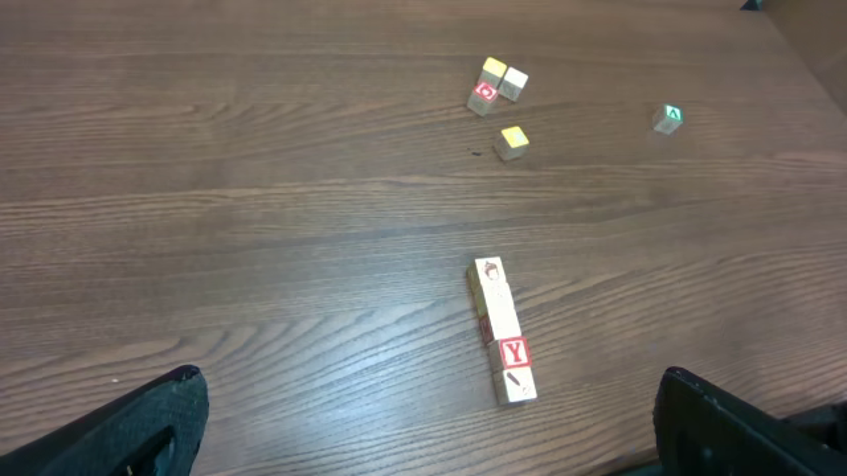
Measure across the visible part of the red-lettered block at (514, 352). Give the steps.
Actual size: about 4.0 cm
Opposite edges: (490, 357), (530, 350)
Apparent size = sqrt((530 - 490)^2 + (357 - 350)^2) = 41 px
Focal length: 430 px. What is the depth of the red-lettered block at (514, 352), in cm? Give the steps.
Distance from the camera = focal length * actual size / apparent size = 430 * 4.0 / 41 = 42.0 cm
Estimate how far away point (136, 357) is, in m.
0.38
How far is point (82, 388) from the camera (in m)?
0.36
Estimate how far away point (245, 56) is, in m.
0.56
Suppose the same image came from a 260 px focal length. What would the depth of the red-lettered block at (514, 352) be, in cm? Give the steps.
Distance from the camera = focal length * actual size / apparent size = 260 * 4.0 / 41 = 25.4 cm
